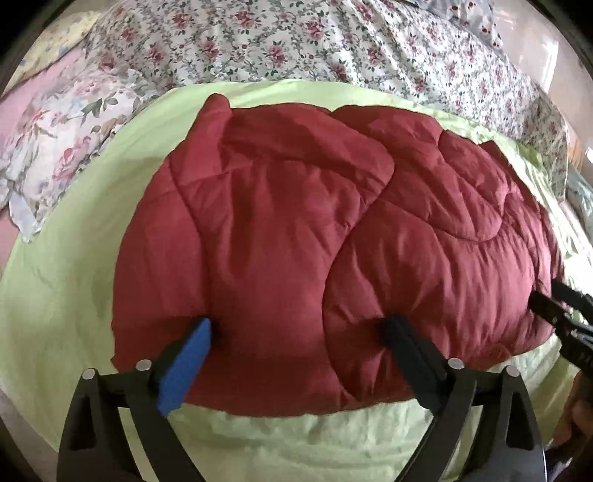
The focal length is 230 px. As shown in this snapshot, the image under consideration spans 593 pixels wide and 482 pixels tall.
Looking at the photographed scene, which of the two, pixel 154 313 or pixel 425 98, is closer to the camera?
pixel 154 313

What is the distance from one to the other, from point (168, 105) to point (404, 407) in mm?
654

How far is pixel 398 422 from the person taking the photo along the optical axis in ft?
0.53

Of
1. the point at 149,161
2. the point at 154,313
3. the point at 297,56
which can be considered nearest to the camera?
the point at 154,313

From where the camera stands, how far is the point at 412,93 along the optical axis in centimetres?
48.4

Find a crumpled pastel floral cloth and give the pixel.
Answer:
(55, 148)

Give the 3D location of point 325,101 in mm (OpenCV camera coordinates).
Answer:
(60, -314, 417)

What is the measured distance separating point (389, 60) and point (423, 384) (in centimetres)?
65.9

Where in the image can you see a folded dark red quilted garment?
(314,230)

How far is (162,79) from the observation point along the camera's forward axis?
0.39 m

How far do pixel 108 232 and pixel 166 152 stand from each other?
17.2cm

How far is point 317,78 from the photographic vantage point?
46.3 centimetres

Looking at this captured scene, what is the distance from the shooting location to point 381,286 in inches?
4.70

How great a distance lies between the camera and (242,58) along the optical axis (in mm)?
394

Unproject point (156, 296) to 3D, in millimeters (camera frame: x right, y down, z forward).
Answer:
(-73, 25, 100)

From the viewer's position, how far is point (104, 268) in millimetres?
207

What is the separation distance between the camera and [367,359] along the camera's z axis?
4.16 inches

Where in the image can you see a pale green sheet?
(74, 296)

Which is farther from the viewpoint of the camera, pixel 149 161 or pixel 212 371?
pixel 149 161

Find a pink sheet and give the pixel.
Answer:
(44, 82)

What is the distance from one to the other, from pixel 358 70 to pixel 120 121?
600mm
